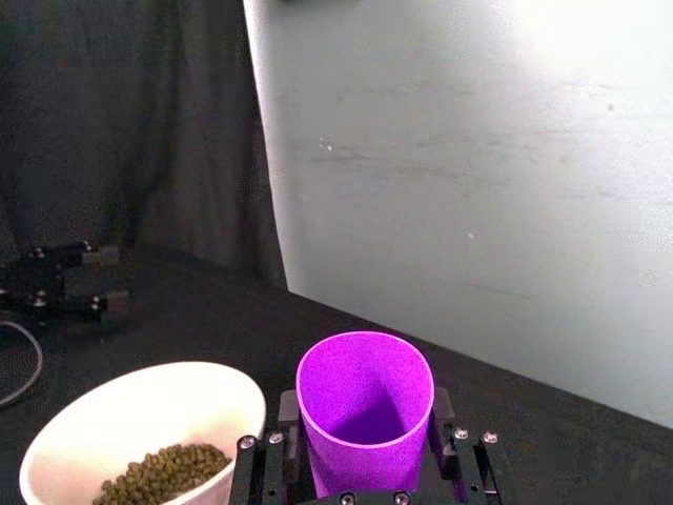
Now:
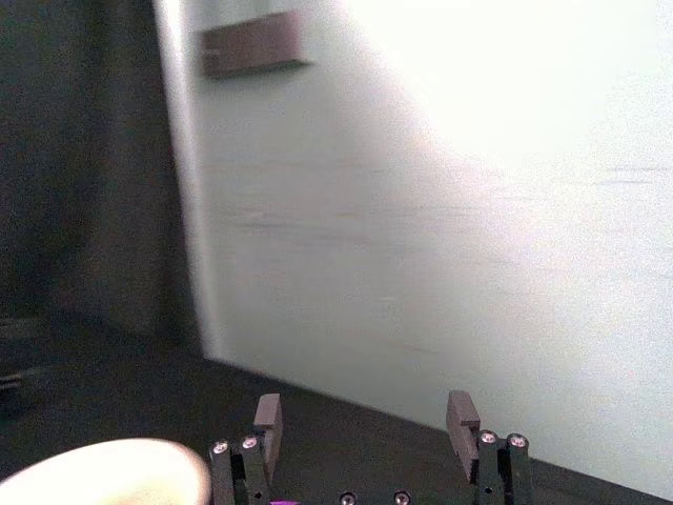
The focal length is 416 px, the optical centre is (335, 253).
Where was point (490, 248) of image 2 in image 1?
[595, 179]
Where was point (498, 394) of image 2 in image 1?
[591, 342]
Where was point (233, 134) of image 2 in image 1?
[307, 61]
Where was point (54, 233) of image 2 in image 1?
[140, 168]
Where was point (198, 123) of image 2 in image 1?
[271, 52]
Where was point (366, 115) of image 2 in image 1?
[452, 27]
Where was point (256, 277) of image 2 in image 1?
[330, 212]
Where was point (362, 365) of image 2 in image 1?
[438, 305]
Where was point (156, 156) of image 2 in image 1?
[230, 88]
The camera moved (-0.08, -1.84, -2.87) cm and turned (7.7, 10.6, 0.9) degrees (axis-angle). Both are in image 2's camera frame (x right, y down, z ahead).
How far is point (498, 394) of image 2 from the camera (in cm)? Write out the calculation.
Match in image 1: (591, 342)
Lens distortion: small
Corrected for the turn = (591, 342) rotated by (-7.7, -10.6, -0.9) degrees = (503, 388)
Disparity in y = 388 - 394 = -6 px, too small to triangulate
Depth ≈ 69.4 cm
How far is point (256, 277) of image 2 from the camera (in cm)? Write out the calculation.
Match in image 1: (330, 212)
Lens distortion: small
Corrected for the turn = (330, 212) rotated by (-7.7, -10.6, -0.9) degrees = (252, 269)
Disparity in y = 269 - 277 = -8 px, too small to triangulate
Depth ≈ 92.0 cm
